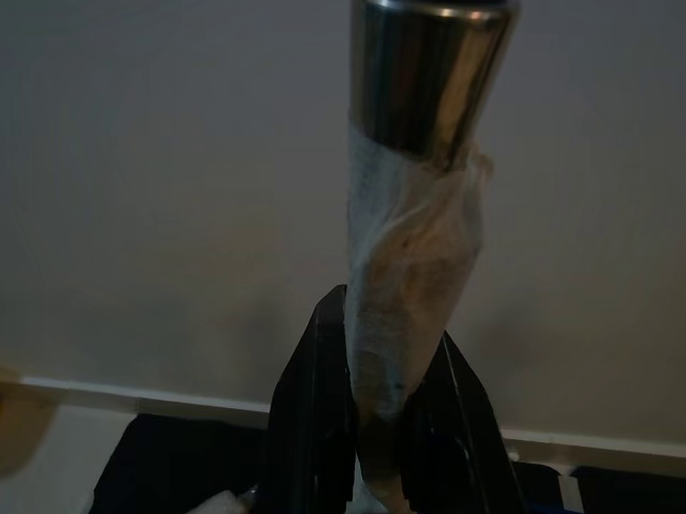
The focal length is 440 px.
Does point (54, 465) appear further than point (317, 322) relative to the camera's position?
Yes

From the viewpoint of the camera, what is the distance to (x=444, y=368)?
71mm

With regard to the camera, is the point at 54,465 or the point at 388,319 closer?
the point at 388,319

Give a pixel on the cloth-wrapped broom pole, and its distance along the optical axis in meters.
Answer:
(412,289), 0.057 meters

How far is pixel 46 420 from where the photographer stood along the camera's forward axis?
0.877 m

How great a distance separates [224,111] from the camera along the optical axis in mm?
357

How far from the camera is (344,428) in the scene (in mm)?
61

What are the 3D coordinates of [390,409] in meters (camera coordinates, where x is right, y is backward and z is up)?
(0.007, -0.066, -0.023)

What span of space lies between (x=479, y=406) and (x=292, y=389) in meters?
0.030

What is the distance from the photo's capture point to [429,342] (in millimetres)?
61

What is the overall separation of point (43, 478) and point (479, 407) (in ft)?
3.370

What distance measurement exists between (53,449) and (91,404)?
0.342 ft

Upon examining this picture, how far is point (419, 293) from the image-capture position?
57 millimetres

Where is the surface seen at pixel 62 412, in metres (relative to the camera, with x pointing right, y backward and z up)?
(-0.577, -0.882, -0.319)

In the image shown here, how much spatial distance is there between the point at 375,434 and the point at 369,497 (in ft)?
0.078

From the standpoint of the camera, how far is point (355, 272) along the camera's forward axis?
5.9cm

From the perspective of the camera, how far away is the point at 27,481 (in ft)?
2.668

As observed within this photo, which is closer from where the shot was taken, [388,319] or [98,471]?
[388,319]
